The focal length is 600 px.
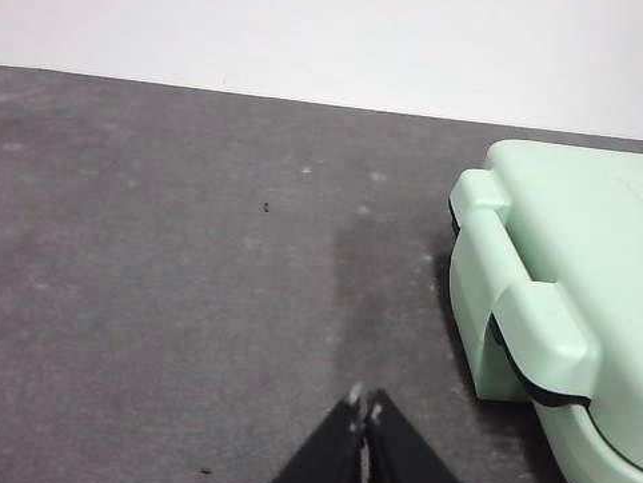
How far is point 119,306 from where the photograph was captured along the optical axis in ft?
1.128

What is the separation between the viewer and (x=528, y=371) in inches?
9.01

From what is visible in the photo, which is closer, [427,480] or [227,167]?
[427,480]

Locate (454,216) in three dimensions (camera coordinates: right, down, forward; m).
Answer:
(0.079, -0.015, 0.357)

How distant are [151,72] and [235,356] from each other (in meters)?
0.476

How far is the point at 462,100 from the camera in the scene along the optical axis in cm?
71.3

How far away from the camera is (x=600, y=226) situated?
292 millimetres

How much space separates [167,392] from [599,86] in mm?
629

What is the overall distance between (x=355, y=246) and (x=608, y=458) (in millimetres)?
245

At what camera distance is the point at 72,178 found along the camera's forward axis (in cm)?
47.5

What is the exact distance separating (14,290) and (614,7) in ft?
2.132

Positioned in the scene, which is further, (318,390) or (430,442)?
(318,390)

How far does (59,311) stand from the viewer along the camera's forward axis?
335 millimetres

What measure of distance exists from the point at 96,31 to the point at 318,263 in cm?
43.3

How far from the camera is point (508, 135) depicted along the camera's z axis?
68.4cm

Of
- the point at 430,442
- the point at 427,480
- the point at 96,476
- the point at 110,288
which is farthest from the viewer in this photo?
the point at 110,288

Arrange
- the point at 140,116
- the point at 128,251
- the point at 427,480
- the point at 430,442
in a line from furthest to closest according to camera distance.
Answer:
the point at 140,116
the point at 128,251
the point at 430,442
the point at 427,480

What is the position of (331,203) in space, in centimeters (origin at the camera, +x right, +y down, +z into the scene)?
(0.8, -3.0, 48.3)

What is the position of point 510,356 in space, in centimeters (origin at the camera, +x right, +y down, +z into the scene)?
(7.7, 4.7, 24.1)

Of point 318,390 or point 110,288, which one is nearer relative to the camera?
point 318,390

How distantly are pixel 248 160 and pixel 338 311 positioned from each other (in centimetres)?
22.5

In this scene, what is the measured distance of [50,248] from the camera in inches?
15.27

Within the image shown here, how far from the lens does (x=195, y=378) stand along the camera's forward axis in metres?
0.299
